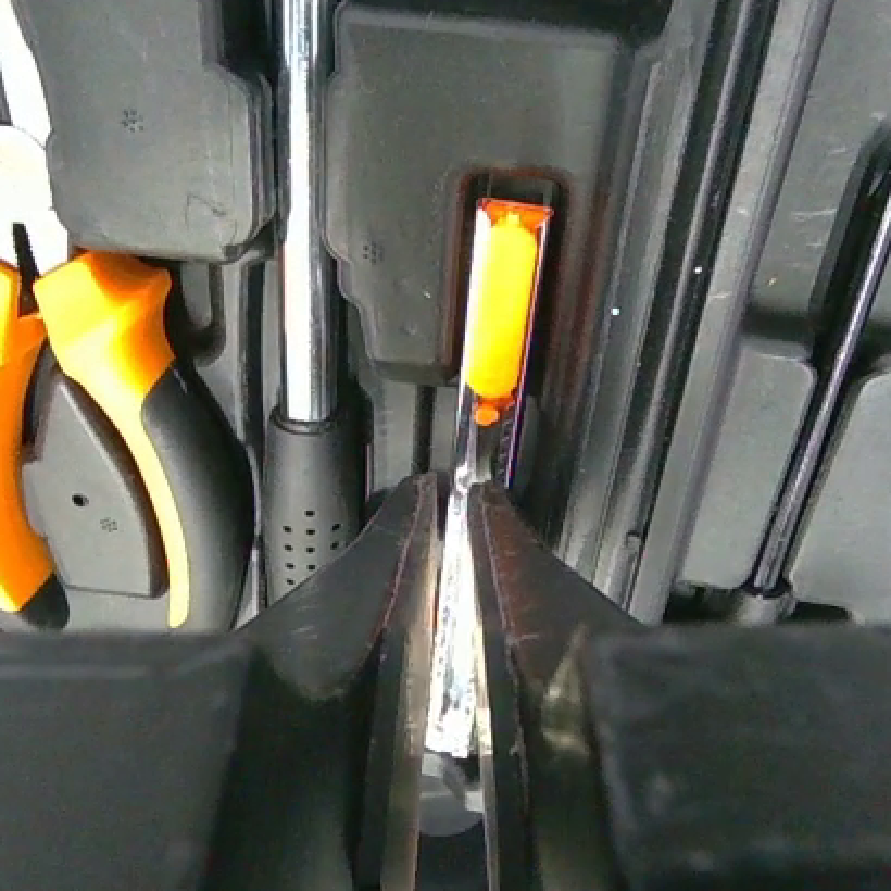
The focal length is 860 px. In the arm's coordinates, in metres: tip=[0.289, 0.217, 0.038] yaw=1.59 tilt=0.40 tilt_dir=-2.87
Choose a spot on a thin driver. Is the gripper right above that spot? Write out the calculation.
Thin driver: pixel (500, 309)
Going straight down, the gripper lands at: (450, 493)
Offset right in the image ≈ 0.009 m
Offset up in the image ≈ 0.036 m
Image right, in the arm's axes = (cos(yaw), sin(yaw)) = (cos(1.59), sin(1.59)) = (-0.019, 1.000)
Image up, in the arm's axes = (-sin(yaw), cos(yaw)) = (-1.000, -0.019)
Move = offset right × image right + offset up × image up = 0.009 × (-0.019, 1.000) + 0.036 × (-1.000, -0.019) = (-0.036, 0.008) m
Target = tip + move = (0.289, 0.217) + (-0.036, 0.008) = (0.253, 0.225) m
Distance to move = √((-0.036)² + 0.008²) = 0.037 m
Lined up (within 0.02 m)? 0.037 ≥ 0.02, so no
